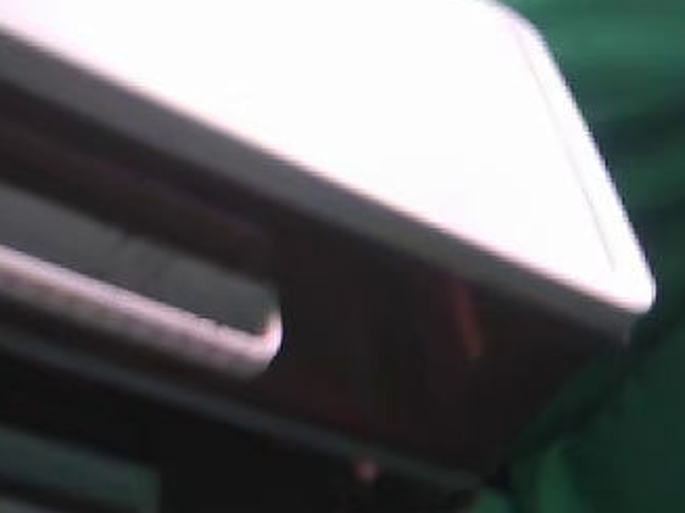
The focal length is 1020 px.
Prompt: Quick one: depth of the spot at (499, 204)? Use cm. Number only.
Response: 31.8

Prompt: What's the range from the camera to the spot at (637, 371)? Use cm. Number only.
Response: 62.0

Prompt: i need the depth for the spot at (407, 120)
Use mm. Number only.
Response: 328

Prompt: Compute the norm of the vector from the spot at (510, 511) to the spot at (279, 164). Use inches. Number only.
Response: 17.4

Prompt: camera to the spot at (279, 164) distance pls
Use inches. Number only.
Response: 11.0

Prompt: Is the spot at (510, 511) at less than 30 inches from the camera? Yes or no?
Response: Yes

